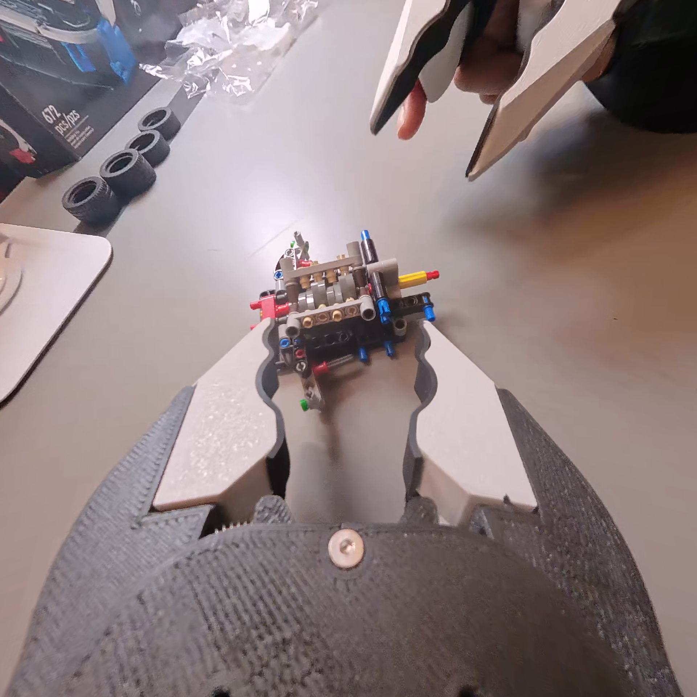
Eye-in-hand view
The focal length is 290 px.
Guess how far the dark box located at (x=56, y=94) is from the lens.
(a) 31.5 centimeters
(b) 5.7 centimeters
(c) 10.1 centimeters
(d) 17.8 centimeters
a

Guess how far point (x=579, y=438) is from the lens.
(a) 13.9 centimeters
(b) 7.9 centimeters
a

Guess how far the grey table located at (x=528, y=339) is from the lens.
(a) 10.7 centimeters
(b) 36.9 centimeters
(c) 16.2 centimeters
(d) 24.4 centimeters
c

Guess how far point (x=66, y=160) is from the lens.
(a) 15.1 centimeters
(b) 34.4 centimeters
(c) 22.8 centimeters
b

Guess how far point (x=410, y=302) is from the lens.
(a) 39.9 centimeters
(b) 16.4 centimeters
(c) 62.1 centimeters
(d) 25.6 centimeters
b

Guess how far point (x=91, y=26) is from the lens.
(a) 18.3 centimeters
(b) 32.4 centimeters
b

